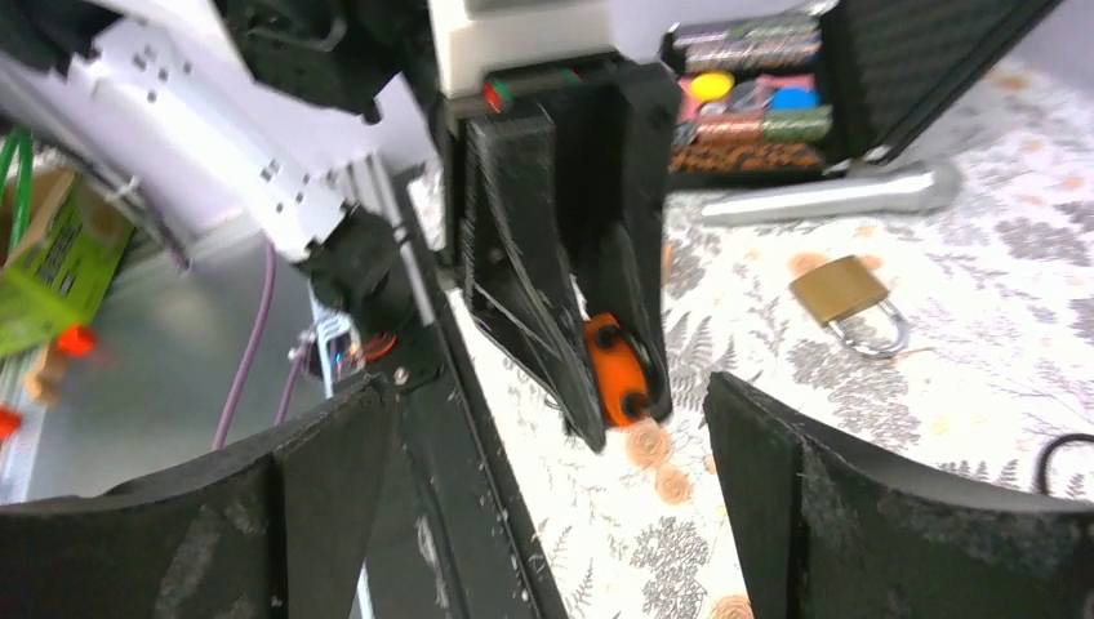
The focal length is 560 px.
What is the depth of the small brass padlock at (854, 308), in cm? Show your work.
True span: about 9.7 cm
Edges: (818, 268), (896, 353)
Span in the image = sqrt((896 - 818)^2 + (353 - 268)^2) = 115 px
Distance = focal length * true span / span in the image = 560 * 9.7 / 115 = 47.2 cm
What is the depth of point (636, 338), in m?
0.205
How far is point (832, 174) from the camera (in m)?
0.561
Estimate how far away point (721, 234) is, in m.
0.581
